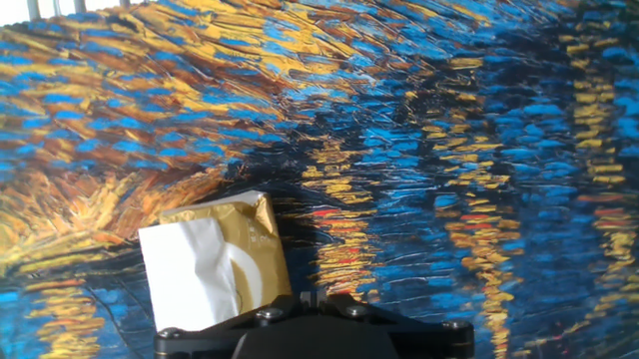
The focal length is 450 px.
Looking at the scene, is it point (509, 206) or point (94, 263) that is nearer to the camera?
point (94, 263)

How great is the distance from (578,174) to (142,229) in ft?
1.37

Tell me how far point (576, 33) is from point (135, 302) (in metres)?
0.50

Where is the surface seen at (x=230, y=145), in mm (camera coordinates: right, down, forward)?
(-86, -28, 421)

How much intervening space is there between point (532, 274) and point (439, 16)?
0.27 metres

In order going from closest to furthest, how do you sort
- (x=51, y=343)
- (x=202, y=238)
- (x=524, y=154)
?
(x=202, y=238)
(x=51, y=343)
(x=524, y=154)

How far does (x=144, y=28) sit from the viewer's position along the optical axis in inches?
16.44

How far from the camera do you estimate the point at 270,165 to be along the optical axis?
1.390 feet

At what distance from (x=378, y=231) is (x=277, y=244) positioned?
0.11 metres

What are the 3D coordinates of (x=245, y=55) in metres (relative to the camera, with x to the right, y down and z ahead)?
(-0.073, -0.113, 0.426)

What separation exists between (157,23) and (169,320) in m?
0.26

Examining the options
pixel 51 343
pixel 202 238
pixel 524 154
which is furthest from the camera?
pixel 524 154

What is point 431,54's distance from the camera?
44.4 centimetres

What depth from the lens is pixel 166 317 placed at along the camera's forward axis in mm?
358

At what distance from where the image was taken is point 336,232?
42.9 centimetres

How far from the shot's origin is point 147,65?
0.42 m

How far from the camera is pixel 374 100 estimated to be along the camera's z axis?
43.8 centimetres

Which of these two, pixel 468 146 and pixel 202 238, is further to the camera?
pixel 468 146

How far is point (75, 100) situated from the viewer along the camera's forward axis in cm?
40.9

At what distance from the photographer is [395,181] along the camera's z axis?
1.431 ft

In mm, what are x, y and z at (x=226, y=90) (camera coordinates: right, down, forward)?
(-90, -80, 423)

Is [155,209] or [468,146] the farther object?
[468,146]

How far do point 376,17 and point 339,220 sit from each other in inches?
7.89
